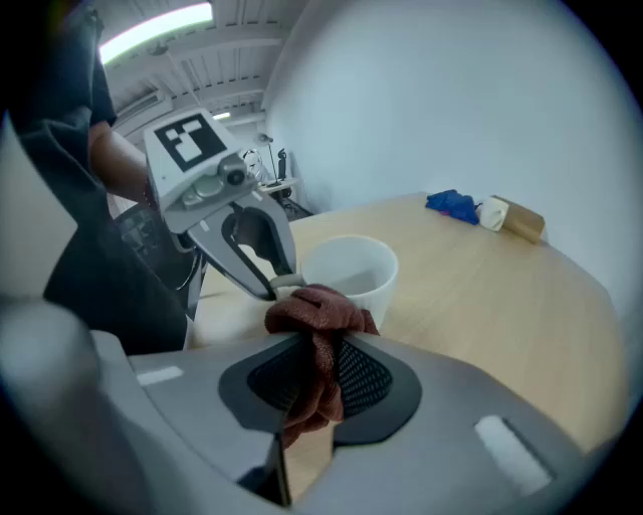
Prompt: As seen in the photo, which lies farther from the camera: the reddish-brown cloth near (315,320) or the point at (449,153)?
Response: The point at (449,153).

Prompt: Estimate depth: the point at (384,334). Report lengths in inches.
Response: 6.8 in.

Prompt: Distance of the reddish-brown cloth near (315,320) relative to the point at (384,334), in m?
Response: 0.128 m.

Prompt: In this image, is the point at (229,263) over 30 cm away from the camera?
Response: No.

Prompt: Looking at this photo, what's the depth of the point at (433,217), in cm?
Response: 44.4 cm.

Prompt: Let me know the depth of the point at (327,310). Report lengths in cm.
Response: 9.9 cm.

